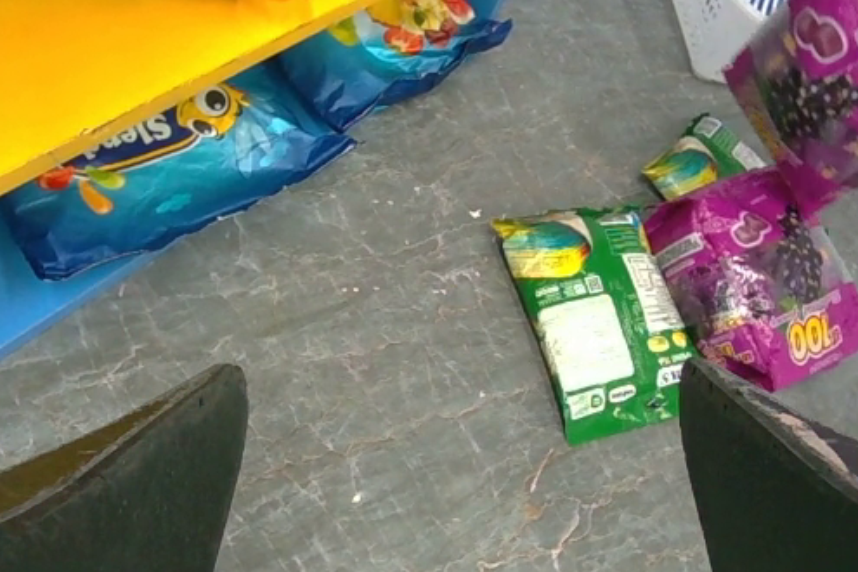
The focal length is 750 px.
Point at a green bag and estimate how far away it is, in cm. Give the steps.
Pixel: (578, 250)
Edges: (566, 211), (641, 425)
Size in the image = √((641 - 566)² + (425 - 211)²) = 227 px
Real size ≈ 15.8 cm
Depth = focal length × real size / size in the image = 750 × 15.8 / 227 = 52.2 cm
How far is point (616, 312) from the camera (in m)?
0.517
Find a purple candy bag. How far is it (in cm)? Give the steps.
Pixel: (772, 305)
Edges: (711, 186), (807, 377)
Size in the image = √((807 - 711)² + (377 - 186)²) = 214 px
Real size ≈ 15.2 cm
Depth = focal length × real size / size in the image = 750 × 15.2 / 214 = 53.3 cm
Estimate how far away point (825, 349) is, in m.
0.548
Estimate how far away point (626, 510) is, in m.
0.472
